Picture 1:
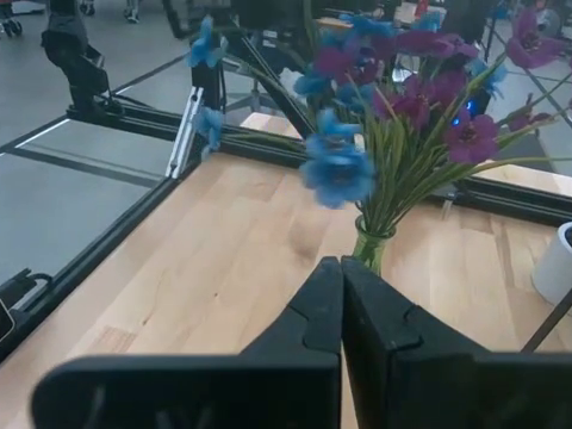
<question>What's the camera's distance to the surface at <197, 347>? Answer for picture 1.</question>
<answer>37.5 cm.</answer>
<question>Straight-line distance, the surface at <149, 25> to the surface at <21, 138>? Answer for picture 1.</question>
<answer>249.4 cm.</answer>
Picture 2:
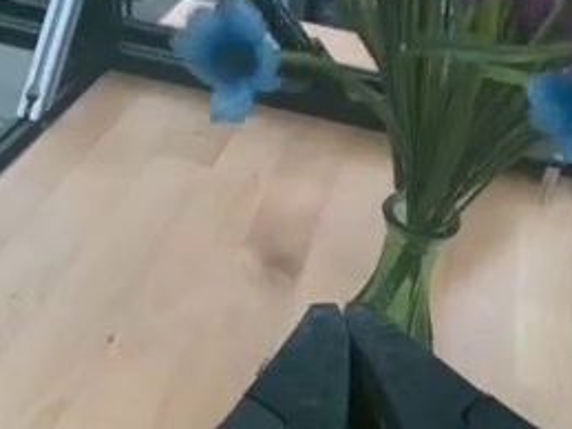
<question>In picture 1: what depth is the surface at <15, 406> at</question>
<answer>32.4 cm.</answer>
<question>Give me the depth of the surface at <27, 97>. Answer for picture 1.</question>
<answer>265.4 cm.</answer>
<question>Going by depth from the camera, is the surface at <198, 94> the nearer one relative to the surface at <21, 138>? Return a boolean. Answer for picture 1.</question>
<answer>True</answer>
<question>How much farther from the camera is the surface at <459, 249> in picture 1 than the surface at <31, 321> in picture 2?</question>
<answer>9.7 cm.</answer>
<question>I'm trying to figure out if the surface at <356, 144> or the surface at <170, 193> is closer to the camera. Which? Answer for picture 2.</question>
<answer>The surface at <170, 193>.</answer>
